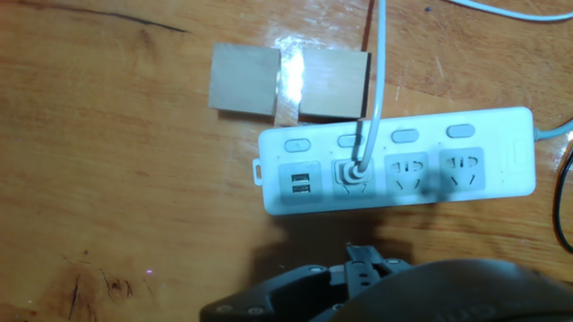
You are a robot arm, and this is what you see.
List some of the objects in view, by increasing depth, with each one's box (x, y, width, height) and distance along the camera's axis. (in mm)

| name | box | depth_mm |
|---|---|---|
| white cable | [357, 0, 29, 174] | 247 |
| wooden block | [209, 43, 71, 72] | 295 |
| wooden block | [299, 48, 71, 71] | 297 |
| white plug | [341, 161, 29, 23] | 306 |
| white power strip | [253, 107, 282, 108] | 313 |
| white cable | [535, 120, 38, 21] | 339 |
| black cable | [553, 146, 20, 107] | 346 |

